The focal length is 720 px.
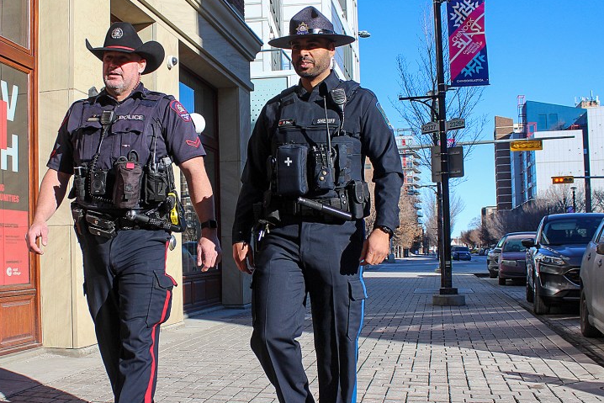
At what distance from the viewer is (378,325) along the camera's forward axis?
1062 cm

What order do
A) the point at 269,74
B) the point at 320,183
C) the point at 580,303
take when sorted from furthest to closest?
the point at 269,74
the point at 580,303
the point at 320,183

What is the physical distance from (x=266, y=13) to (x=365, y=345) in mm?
24081

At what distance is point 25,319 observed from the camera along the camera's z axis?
700 cm

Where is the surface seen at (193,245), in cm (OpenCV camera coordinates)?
(-184, 74, 1210)

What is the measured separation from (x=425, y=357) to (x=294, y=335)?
14.1ft

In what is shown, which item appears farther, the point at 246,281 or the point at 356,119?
the point at 246,281

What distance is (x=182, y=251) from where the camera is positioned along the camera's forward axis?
1128cm

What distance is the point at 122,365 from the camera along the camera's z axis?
11.4 ft

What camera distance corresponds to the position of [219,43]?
12338mm

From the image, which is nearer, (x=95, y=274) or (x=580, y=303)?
(x=95, y=274)

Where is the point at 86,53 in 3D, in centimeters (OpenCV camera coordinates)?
(-233, -160, 767)

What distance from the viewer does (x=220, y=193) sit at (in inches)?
523

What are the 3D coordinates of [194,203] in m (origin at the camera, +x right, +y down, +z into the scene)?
(-0.59, 0.01, 3.92)

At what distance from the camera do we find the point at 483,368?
6.78 metres

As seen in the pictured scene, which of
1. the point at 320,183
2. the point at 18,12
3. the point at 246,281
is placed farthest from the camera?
the point at 246,281

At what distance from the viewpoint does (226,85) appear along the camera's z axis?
1343cm

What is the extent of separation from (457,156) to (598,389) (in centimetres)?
963

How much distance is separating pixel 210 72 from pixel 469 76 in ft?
18.2

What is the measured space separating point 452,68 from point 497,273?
13.9 metres

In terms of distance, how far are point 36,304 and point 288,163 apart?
4.78 meters

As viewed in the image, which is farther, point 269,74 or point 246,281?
point 269,74

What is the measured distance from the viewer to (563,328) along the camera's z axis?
33.5 feet
